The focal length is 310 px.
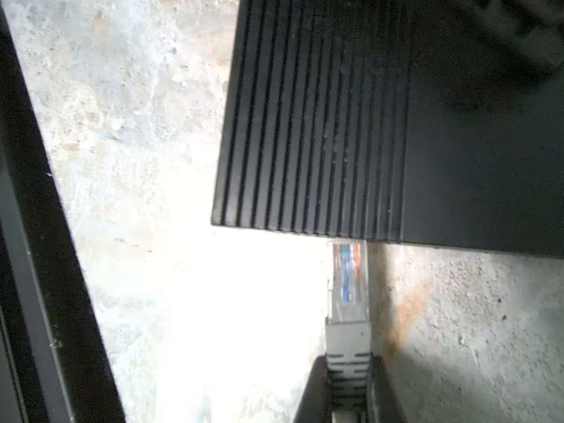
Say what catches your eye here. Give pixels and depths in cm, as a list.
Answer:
- switch box (468, 160): 7.4 cm
- plug (347, 286): 8.7 cm

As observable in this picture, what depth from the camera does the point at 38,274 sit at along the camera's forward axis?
0.14 meters

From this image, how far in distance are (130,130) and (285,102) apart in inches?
2.83

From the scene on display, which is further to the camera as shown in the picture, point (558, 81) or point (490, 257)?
point (490, 257)

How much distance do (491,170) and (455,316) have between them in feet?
0.15

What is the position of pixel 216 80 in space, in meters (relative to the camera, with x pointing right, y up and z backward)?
(-0.023, 0.048, -0.126)

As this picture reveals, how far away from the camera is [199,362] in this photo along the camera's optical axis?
0.12 meters

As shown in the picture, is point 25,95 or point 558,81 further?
point 25,95

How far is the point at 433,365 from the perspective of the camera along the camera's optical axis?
93 millimetres

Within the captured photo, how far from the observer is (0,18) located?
163mm

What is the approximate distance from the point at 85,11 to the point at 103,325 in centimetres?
12.0

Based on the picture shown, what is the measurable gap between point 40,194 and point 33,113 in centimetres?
3.3

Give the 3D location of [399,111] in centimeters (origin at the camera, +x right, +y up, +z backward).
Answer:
(3.3, 2.6, -8.1)

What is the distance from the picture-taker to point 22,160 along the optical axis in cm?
15.1

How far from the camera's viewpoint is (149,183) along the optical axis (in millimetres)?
132

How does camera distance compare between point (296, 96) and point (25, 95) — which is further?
point (25, 95)

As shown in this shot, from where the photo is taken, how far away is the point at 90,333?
0.448 ft

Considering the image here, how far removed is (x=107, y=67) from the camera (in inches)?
5.61
